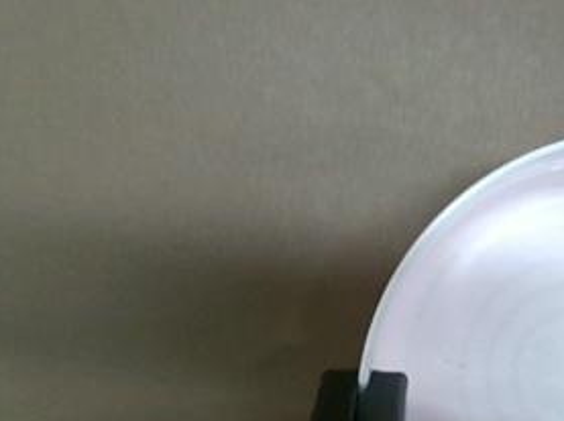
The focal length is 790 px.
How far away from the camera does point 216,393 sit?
0.212 meters

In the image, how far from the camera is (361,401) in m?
0.151

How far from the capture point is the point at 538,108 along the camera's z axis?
0.198 metres

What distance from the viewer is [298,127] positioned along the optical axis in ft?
0.676

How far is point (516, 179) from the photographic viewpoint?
0.181m

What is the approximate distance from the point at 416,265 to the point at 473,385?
3.5 cm

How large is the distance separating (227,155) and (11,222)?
57 mm

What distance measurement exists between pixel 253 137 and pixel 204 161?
0.55 inches

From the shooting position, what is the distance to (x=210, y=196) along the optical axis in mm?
210

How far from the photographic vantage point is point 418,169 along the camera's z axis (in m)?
0.203

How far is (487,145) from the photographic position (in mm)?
200

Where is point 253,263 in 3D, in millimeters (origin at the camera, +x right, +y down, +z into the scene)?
(-7, 13, 209)

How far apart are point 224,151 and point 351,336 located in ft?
0.190

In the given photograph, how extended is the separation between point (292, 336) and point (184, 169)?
0.168ft

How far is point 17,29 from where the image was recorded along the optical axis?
0.213 metres

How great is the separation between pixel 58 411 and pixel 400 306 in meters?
0.091

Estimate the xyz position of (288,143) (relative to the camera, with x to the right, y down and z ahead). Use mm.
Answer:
(2, -18, 207)

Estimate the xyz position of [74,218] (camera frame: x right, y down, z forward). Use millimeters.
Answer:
(-52, 1, 214)
